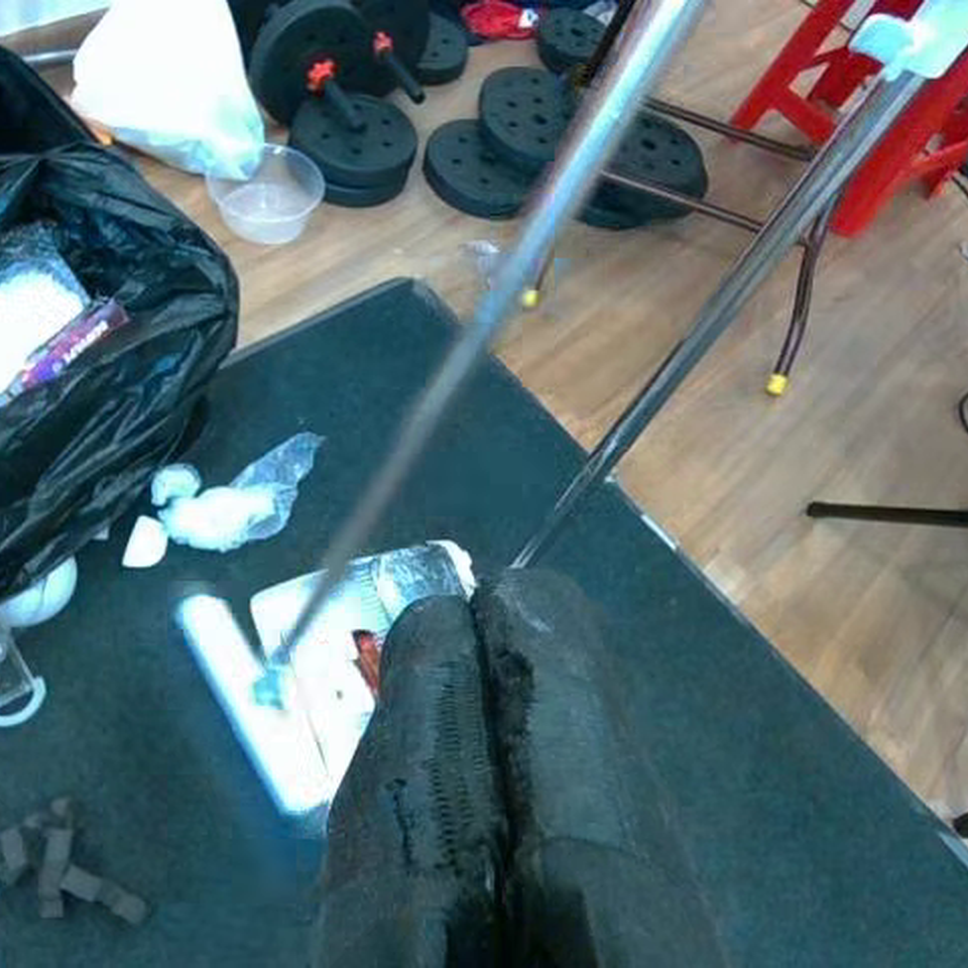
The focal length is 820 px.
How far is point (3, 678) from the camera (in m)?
0.786
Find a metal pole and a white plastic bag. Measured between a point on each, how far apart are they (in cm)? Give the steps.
Metal pole: at (872, 119), depth: about 38.2 cm
White plastic bag: at (158, 65), depth: about 110.7 cm
Offset across the image: about 71.0 cm
Depth offset = 110.7 - 38.2 = 72.5 cm
Distance = sqrt(offset across the image^2 + depth offset^2) = sqrt(71.0^2 + 72.5^2) = 101.5 cm
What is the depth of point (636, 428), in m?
0.564
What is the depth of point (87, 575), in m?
0.864
